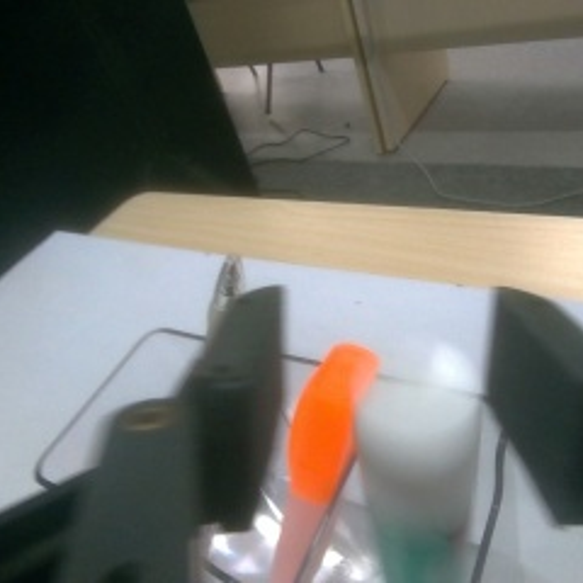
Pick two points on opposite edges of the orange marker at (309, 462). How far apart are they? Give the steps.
True size ≈ 1.5 cm
Edge pixels: (290, 457), (344, 472)
Apparent size = √((344 - 290)² + (472 - 457)²) = 56 px
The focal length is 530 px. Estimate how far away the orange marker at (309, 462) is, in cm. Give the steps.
Distance = focal length × true size / apparent size = 530 × 1.5 / 56 = 14.2 cm
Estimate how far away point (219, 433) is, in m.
0.073
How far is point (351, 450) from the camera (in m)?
0.144
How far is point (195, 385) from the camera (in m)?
0.075
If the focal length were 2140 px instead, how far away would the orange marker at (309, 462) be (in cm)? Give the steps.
Distance = focal length × true size / apparent size = 2140 × 1.5 / 56 = 57.3 cm
